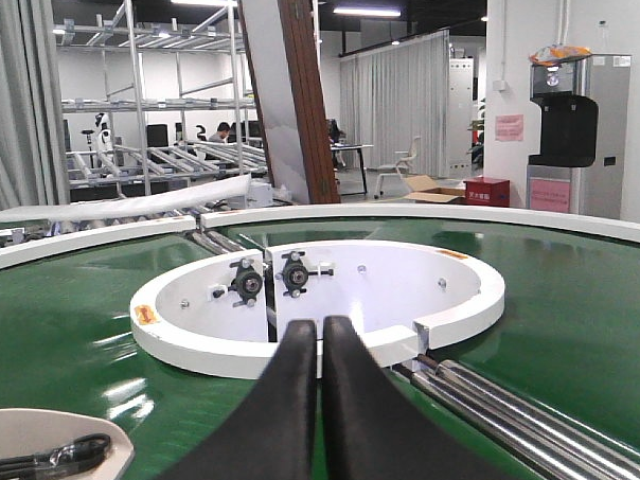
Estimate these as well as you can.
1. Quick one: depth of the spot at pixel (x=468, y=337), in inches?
29 in
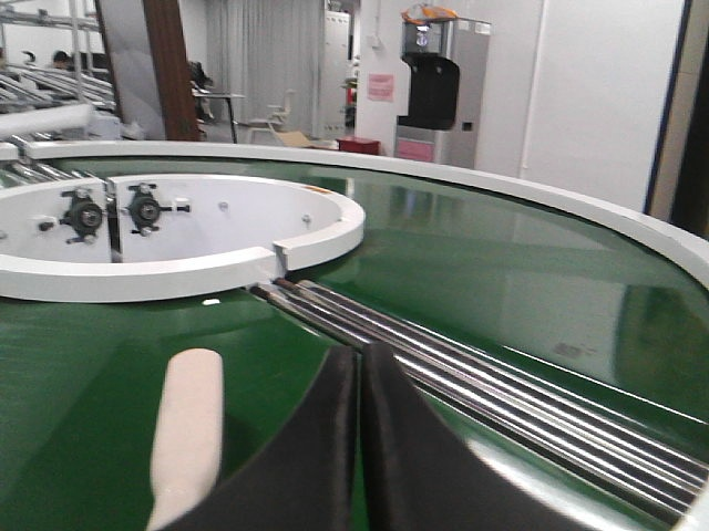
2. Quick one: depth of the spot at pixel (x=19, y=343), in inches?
20 in
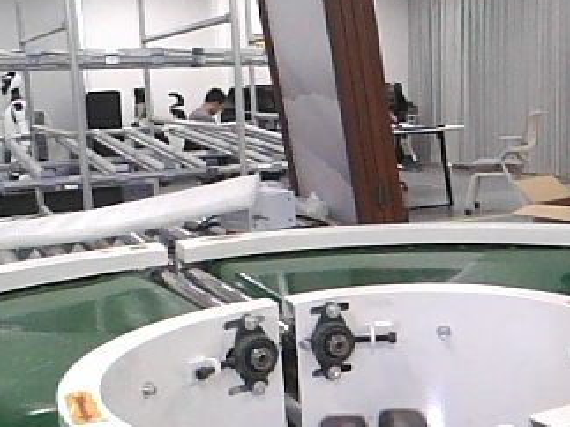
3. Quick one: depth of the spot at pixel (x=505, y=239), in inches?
66 in
